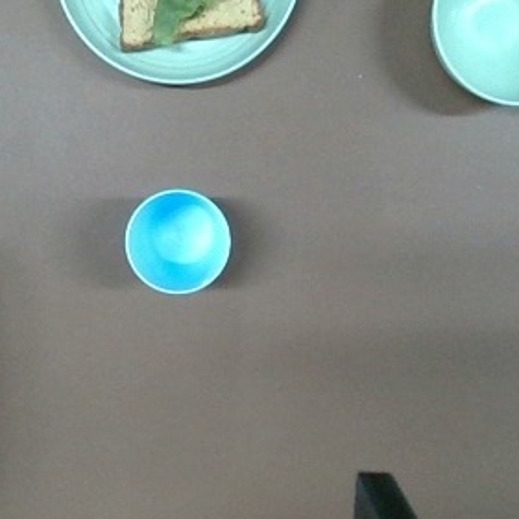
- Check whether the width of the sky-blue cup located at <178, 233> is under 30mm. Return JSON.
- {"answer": false}
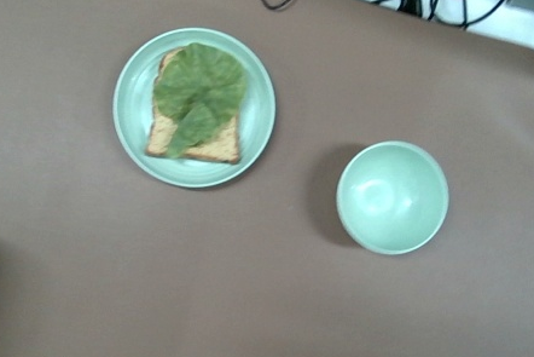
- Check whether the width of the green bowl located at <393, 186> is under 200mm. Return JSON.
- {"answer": true}
